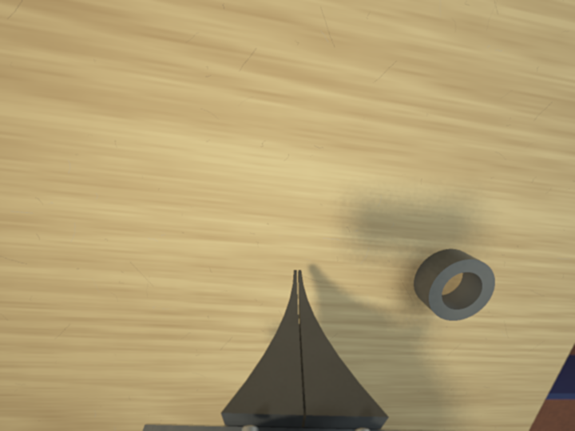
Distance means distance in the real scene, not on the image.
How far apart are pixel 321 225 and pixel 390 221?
0.05 meters

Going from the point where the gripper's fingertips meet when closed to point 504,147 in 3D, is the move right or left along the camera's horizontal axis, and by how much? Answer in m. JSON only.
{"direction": "right", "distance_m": 0.148}

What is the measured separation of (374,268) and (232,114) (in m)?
0.15

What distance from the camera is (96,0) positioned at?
130 mm

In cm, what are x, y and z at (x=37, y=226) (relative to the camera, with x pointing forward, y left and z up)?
(15.9, 16.2, -0.7)

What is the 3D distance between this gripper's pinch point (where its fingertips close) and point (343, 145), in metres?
0.09

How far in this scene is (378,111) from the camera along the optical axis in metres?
0.16

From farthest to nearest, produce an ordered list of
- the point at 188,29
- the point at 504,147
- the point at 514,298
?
the point at 514,298 > the point at 504,147 > the point at 188,29

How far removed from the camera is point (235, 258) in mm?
178

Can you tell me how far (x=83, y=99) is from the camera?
142mm

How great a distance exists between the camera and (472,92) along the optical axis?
0.533 feet

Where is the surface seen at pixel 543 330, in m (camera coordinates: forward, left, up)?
(0.228, -0.238, -0.106)

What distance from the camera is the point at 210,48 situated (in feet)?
0.46

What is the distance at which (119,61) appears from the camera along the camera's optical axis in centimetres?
13.9

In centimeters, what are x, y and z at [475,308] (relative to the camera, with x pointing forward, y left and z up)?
(18.8, -14.4, -7.1)

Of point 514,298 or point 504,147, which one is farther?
point 514,298

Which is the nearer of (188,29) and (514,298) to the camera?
(188,29)

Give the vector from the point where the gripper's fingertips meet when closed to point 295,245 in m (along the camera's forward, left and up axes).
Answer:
(0.025, 0.001, 0.014)

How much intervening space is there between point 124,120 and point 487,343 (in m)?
0.34

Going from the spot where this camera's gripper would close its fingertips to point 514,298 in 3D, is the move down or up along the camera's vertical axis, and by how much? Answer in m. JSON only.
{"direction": "down", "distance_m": 0.037}

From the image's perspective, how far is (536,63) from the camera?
16.1cm

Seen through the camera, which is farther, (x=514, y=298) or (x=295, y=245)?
(x=514, y=298)

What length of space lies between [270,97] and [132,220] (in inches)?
4.74

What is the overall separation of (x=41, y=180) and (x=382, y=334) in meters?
0.27

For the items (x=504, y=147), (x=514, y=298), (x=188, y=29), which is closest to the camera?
(x=188, y=29)

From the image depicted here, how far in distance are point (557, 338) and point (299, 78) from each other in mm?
330

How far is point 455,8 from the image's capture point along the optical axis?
0.15 meters
